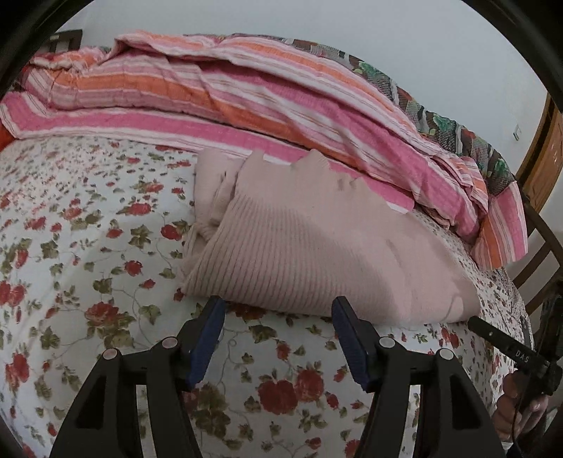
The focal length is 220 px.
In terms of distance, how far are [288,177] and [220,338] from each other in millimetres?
217

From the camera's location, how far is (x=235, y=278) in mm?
126

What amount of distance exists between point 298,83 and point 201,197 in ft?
0.902

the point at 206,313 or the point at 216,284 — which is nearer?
the point at 206,313

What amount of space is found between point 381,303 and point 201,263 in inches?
5.14

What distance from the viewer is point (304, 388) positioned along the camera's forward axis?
0.362ft

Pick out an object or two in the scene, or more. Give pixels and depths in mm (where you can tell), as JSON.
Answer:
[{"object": "pale pink ribbed sweater", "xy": [310, 243], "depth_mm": 161}, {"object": "flowered bedsheet", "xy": [88, 254]}]

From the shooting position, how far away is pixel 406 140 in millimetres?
358

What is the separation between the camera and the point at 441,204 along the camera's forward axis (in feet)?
1.388

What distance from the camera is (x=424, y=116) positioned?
446 millimetres

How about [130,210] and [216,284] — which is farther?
[130,210]

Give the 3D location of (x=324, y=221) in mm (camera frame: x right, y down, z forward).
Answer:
(46, -23, 212)

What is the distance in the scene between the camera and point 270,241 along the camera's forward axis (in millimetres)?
148

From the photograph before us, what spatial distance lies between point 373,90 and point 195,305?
51.3cm

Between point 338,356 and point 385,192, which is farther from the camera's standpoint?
point 385,192

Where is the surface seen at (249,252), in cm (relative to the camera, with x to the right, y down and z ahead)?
(-1.8, 0.5, 13.4)

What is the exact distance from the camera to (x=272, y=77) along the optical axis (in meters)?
0.294

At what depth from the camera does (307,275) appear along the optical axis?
13.7 centimetres
